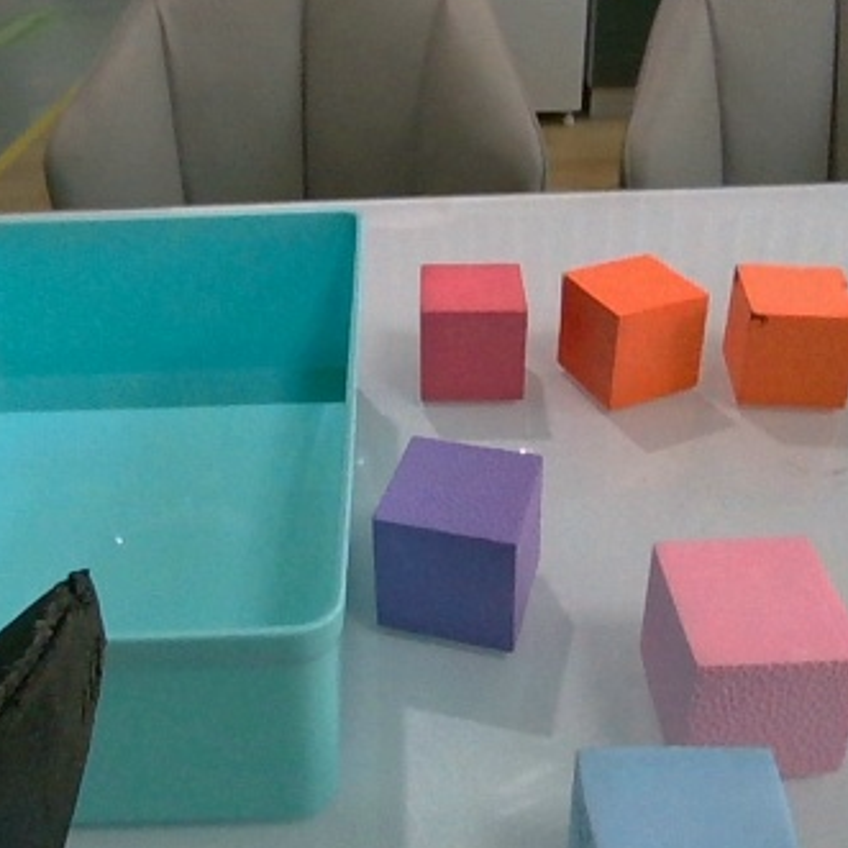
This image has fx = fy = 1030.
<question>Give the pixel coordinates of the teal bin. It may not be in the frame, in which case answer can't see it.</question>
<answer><219, 718></answer>
